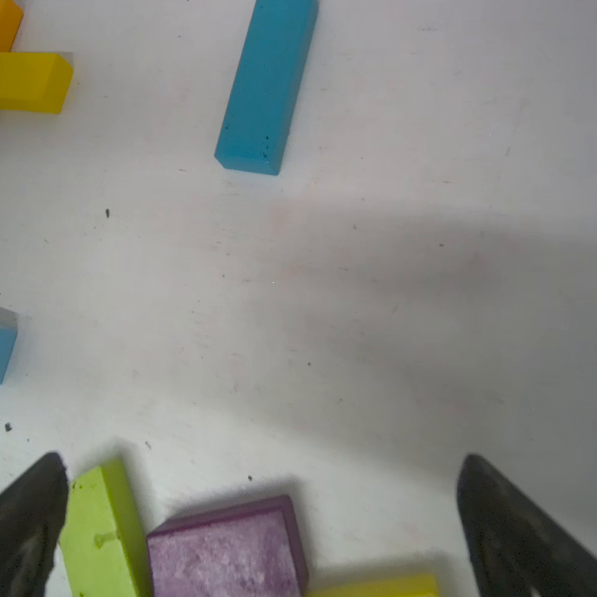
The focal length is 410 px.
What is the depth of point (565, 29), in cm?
17.4
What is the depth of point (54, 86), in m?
0.24
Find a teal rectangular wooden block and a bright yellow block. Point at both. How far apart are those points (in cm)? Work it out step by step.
Teal rectangular wooden block: at (266, 81), depth: about 19.3 cm
Bright yellow block: at (22, 81), depth: about 24.4 cm
Gap in the image plane: about 14.6 cm
Depth gap = 24.4 - 19.3 = 5.1 cm
Straight-line distance = sqrt(gap in the image plane^2 + depth gap^2) = sqrt(14.6^2 + 5.1^2) = 15.5 cm
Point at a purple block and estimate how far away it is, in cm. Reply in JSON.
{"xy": [226, 553], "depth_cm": 15.2}
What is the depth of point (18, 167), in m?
0.25
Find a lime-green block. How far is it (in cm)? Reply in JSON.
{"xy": [103, 537], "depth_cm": 16.7}
